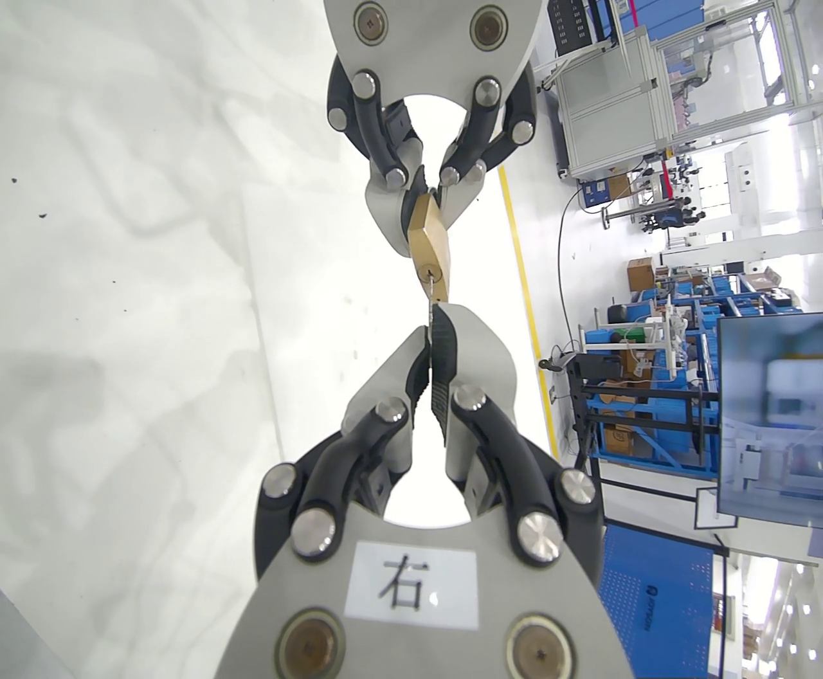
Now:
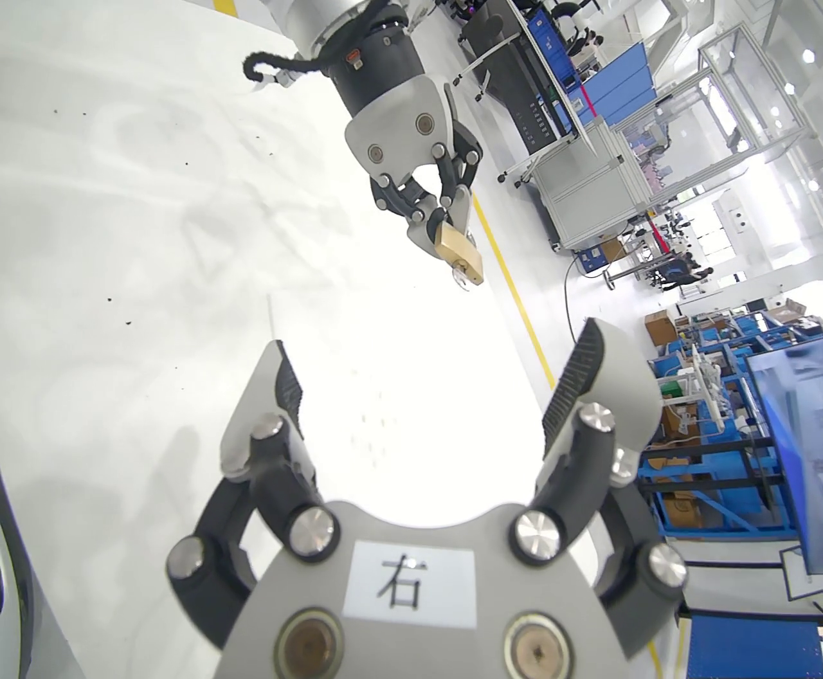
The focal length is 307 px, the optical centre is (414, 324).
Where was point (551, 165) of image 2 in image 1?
[579, 74]
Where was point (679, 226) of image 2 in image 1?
[687, 172]
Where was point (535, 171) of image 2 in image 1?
[560, 78]
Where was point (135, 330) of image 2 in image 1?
[50, 220]
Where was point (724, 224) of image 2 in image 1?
[730, 179]
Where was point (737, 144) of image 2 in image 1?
[775, 96]
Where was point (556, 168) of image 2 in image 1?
[583, 79]
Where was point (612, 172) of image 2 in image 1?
[642, 96]
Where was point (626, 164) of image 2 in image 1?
[658, 91]
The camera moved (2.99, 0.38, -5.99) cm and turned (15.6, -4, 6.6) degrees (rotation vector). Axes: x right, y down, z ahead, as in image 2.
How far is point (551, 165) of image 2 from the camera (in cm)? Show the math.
Match in image 1: (579, 74)
Lens distortion: too large to triangulate
Depth ≈ 295.2 cm
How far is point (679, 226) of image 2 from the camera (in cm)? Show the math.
Match in image 1: (687, 172)
Lens distortion: too large to triangulate
Depth ≈ 521.6 cm
